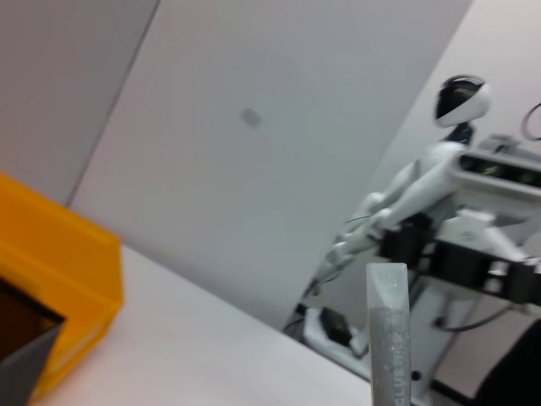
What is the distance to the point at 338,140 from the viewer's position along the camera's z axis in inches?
30.17

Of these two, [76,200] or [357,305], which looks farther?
[357,305]

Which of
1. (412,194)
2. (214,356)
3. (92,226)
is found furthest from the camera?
(412,194)

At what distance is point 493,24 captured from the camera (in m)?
2.43

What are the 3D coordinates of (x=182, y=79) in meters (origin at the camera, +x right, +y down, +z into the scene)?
(-0.123, -0.188, 0.774)

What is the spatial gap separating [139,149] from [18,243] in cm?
31.5

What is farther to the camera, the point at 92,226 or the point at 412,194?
the point at 412,194

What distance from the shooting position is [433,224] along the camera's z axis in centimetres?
194.9

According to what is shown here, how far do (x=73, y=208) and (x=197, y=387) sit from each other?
1.333ft

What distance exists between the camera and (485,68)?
247.2 centimetres

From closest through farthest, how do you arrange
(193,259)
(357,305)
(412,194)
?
(193,259) < (412,194) < (357,305)

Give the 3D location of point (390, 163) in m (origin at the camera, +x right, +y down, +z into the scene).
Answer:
(0.628, -0.209, 2.584)

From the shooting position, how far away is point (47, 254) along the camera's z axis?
515 mm

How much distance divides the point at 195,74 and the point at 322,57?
0.19m

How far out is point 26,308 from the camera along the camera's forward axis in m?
0.37

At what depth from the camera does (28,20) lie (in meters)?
0.51

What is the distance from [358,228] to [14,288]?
163.2 centimetres

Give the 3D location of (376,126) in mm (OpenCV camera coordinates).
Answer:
(164, -116, 757)

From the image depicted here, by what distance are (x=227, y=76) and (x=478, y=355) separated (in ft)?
8.44

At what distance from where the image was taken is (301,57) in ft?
2.45

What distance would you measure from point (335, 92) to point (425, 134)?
192.8 centimetres

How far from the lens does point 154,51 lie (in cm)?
77.0

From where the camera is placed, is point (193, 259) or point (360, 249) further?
point (360, 249)
